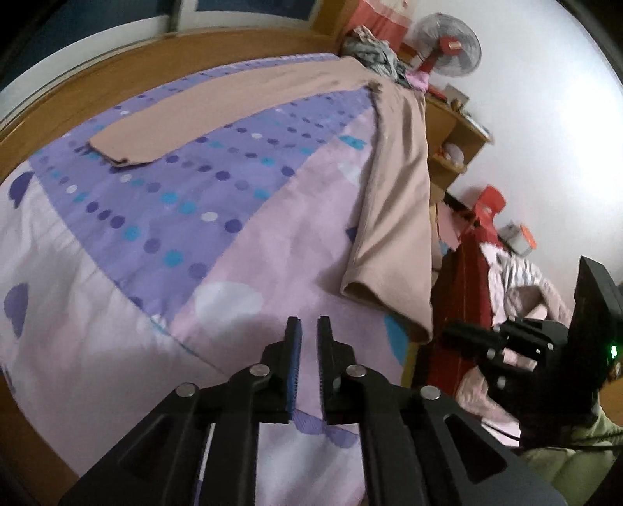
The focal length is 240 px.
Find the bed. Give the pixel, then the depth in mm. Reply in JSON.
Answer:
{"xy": [117, 296], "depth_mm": 120}

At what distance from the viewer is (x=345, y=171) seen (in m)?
0.254

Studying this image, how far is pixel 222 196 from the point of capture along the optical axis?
0.186m

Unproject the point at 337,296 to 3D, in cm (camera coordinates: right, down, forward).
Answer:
(2.0, 2.4, 17.1)

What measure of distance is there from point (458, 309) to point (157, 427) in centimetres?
109.8

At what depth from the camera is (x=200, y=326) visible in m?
0.132

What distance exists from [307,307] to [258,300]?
0.033 meters

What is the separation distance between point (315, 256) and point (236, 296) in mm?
67

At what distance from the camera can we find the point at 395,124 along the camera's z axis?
1.301 feet

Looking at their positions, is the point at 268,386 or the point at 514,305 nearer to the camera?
the point at 268,386

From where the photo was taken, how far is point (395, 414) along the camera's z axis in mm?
63

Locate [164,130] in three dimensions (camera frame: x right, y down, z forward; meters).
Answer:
(-0.164, -0.151, 0.207)

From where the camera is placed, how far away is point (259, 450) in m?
0.105

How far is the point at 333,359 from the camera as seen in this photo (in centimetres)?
10.0

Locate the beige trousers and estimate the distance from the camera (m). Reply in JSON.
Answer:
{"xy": [393, 202], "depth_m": 0.246}

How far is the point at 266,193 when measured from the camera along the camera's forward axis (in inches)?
7.92

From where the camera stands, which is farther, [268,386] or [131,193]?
[131,193]

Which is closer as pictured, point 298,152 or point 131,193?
point 131,193

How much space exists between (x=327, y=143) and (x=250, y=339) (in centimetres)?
24.8
